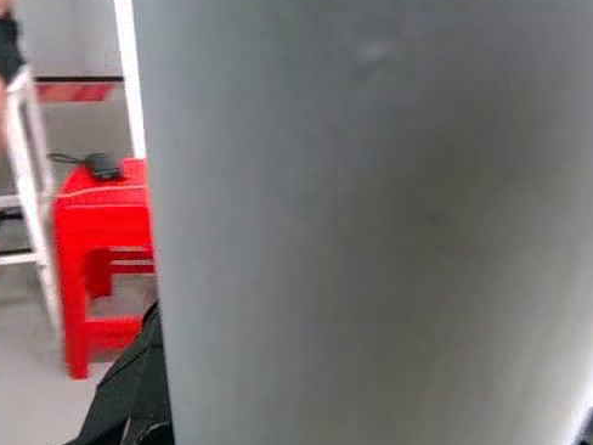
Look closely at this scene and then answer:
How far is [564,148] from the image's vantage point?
42 millimetres

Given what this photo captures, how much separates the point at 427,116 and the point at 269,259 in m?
0.02

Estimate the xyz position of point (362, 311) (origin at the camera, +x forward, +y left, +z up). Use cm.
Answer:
(4.8, -0.6, -0.9)

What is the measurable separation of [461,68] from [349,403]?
0.04 m

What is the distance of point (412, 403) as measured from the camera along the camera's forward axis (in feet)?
0.17

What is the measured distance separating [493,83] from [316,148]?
0.01m

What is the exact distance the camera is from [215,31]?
0.136 feet

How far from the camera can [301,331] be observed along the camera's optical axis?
50mm

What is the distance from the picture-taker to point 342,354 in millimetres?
50

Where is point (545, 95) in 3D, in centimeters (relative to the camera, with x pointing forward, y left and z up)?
(4.0, -2.0, 1.0)

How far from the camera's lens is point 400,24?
0.04 m

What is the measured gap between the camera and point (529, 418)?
0.06 m

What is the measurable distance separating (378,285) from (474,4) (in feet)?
0.08

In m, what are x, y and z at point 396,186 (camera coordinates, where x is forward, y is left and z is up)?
(0.042, -0.009, 0.003)

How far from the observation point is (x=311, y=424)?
2.15 inches

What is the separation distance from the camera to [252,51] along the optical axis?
4.1 centimetres
